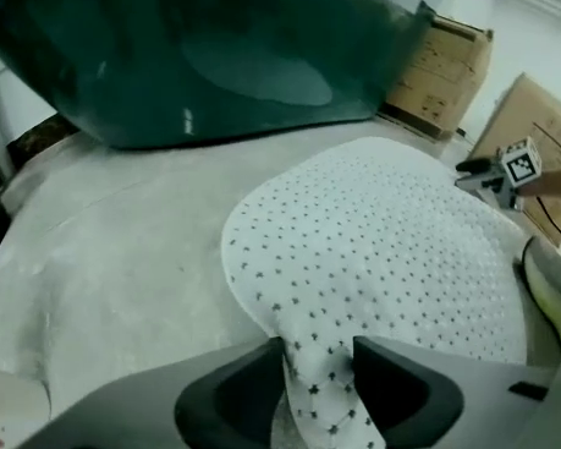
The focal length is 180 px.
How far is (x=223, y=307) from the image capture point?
5.10 inches

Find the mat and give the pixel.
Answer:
(320, 383)

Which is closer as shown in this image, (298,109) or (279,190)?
(279,190)

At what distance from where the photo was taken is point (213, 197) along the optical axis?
0.216 metres

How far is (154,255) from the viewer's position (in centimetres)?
15.8

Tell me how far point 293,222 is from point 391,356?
0.422 ft

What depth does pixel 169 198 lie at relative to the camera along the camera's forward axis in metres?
0.213

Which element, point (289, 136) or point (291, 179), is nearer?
point (291, 179)

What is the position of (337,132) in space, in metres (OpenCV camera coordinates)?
(0.137, -0.236, 0.431)

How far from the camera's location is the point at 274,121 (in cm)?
33.9

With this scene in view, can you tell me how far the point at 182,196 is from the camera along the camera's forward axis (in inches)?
8.51

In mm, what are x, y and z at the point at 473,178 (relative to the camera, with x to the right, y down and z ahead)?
(418, -120, 271)

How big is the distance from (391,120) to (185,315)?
102.2 centimetres

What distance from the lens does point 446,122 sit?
1.789ft

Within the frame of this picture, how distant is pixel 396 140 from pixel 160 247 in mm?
645

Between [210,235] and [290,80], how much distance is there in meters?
0.294

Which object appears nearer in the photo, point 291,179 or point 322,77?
point 291,179

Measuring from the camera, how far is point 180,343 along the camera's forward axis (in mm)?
109
